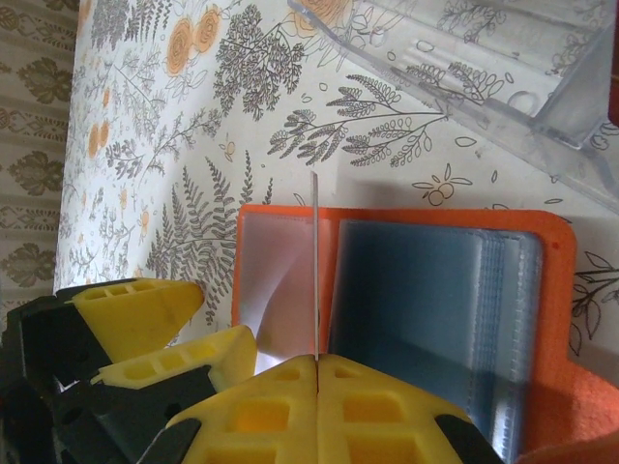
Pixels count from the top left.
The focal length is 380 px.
Work out how far the point at (566, 369) is from the camera's viewpoint. (Unit: millimeters)
=> 77
Camera distance of the point at (496, 292)? (Unit: millimeters)
=> 85
How far is the point at (232, 171) from where the picture was taken? (Unit: millimeters)
=> 207
Distance of the point at (449, 416) from the lens? (Unit: millimeters)
=> 63
how far apart the point at (449, 416) and the point at (128, 154)
(Unit: millimeters)
=> 344
Which is at less depth: the point at (224, 258) or the point at (159, 17)?
=> point at (224, 258)
What distance separates the point at (128, 154) from the camera? (Unit: millimeters)
=> 334
